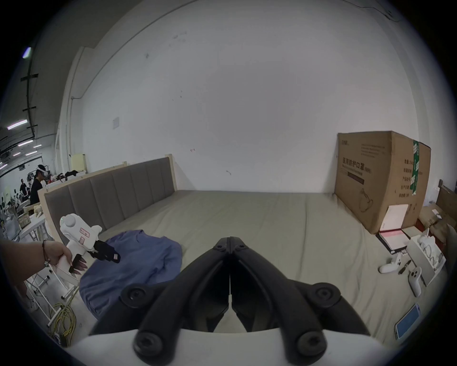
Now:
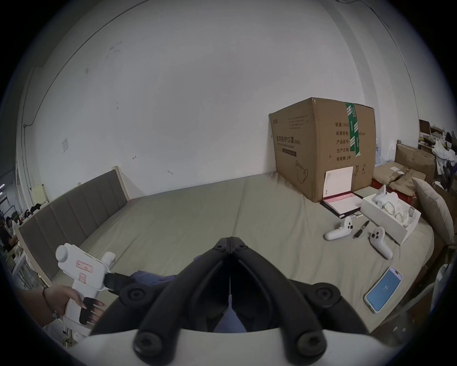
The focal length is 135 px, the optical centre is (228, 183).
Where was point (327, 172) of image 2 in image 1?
[389, 207]
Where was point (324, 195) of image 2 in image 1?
[381, 228]
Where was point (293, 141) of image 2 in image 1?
[363, 168]
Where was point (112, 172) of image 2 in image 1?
[166, 159]
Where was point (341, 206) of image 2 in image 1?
[393, 243]
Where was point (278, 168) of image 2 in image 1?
[337, 190]
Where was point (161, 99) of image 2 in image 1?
[231, 96]
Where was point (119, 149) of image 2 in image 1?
[177, 138]
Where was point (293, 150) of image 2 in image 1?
[360, 177]
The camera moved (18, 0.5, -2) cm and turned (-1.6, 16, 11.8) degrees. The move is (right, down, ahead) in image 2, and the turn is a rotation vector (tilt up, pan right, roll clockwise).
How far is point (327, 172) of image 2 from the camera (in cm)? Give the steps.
Same point in image 1: (389, 207)
Lens distortion: too large to triangulate
Estimated depth ≈ 52.7 cm
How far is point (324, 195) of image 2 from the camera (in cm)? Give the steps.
Same point in image 1: (381, 228)
Lens distortion: too large to triangulate
Estimated depth ≈ 56.7 cm
